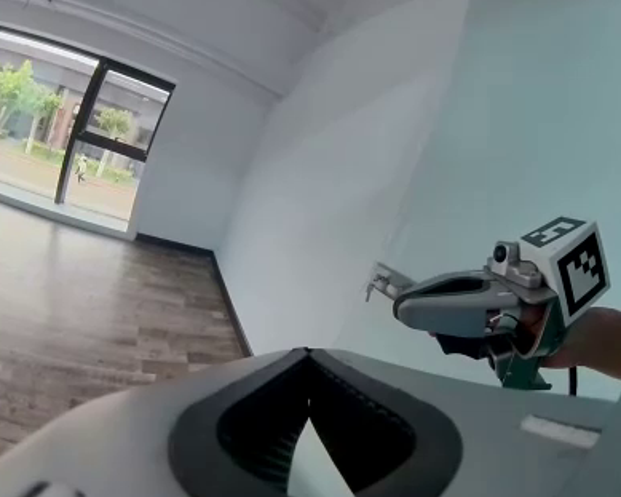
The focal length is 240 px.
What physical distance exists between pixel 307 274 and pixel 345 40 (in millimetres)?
1851

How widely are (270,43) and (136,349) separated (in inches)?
114.82

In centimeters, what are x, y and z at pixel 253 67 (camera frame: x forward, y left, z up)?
(205.2, 59.2, 183.9)

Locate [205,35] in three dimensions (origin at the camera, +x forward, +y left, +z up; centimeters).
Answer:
(174.9, 104.4, 207.0)

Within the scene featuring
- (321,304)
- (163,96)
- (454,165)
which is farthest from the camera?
(163,96)

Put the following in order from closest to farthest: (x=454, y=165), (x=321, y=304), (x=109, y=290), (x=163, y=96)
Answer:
1. (x=454, y=165)
2. (x=321, y=304)
3. (x=109, y=290)
4. (x=163, y=96)

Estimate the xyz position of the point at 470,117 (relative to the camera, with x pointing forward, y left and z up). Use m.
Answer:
(0.661, -0.544, 0.436)

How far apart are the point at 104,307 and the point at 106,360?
0.449 metres

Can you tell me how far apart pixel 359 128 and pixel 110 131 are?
252.1 cm

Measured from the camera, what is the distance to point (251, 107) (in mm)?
2294

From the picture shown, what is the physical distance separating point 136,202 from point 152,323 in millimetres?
1423

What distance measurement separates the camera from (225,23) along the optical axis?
1.777 m

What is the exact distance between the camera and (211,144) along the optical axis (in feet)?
7.411

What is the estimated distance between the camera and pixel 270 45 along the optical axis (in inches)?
79.86

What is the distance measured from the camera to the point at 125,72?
1733 millimetres

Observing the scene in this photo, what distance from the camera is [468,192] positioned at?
2.088 feet

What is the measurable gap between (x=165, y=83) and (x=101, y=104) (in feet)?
2.375

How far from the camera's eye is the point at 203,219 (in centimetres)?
246.9

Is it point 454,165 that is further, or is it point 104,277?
point 104,277

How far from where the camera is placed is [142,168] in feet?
6.961

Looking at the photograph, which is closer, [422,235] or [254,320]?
[422,235]

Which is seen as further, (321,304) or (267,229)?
(267,229)

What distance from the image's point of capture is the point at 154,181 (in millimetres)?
2137
